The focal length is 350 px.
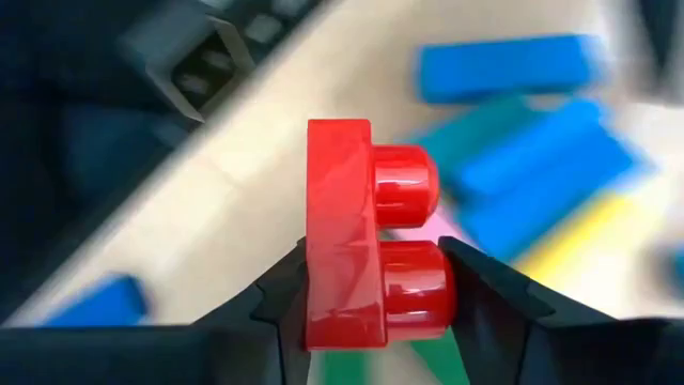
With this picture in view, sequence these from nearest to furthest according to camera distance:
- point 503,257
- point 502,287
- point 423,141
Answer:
point 502,287 → point 503,257 → point 423,141

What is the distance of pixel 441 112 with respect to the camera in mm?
193

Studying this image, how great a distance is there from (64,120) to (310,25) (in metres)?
0.165

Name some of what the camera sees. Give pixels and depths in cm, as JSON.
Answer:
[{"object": "red block", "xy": [369, 262], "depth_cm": 8.5}]

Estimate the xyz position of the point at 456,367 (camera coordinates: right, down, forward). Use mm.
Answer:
(48, 73, 146)

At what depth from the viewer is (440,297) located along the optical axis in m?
0.087

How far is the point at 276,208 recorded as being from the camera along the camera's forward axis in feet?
0.603

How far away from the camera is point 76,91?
22.1 centimetres

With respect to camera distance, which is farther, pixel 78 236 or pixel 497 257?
pixel 78 236

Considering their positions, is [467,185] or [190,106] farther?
[190,106]

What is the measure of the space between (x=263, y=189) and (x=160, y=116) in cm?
8.1

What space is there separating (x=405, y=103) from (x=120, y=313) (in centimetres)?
18.0

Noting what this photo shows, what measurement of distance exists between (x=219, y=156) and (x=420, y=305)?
0.150 m

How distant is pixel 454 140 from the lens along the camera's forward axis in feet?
0.557

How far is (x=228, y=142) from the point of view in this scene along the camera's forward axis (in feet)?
0.653

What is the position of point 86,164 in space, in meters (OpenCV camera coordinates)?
(-0.151, -0.017, 0.201)

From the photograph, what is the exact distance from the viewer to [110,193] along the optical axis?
0.194 meters

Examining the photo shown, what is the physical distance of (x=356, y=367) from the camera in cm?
14.7
